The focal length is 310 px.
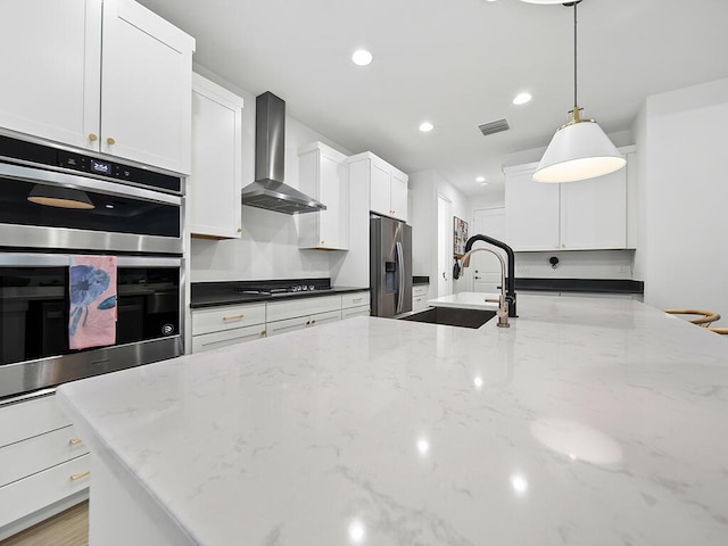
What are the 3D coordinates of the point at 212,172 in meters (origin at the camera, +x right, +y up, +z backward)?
(-1.07, 0.71, -2.16)

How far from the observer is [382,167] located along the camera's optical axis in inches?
145

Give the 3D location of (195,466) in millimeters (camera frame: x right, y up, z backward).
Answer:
(-191, -219, -348)

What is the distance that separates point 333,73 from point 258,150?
0.92m

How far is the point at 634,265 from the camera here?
138 inches

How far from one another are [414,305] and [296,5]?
11.1 feet

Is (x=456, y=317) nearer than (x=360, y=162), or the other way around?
(x=456, y=317)

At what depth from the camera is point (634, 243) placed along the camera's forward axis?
332 cm

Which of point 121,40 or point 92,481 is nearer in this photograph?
point 92,481

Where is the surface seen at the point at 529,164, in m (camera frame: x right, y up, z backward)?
(2.09, 1.37, -3.88)

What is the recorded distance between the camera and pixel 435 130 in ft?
11.4

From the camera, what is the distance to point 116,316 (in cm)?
150

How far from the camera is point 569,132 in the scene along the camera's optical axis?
5.43ft

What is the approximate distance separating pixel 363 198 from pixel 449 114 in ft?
3.99

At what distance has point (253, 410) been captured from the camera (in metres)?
0.49

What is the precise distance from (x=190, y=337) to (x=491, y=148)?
4.02m

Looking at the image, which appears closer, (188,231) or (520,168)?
(188,231)

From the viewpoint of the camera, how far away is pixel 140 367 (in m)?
0.70

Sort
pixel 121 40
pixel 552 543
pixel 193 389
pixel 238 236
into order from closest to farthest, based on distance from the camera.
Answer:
pixel 552 543 < pixel 193 389 < pixel 121 40 < pixel 238 236

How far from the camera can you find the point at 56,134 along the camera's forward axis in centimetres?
134

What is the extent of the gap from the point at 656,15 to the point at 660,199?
5.17 feet

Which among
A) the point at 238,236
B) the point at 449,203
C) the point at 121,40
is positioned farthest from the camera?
the point at 449,203

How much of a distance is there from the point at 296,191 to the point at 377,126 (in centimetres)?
136
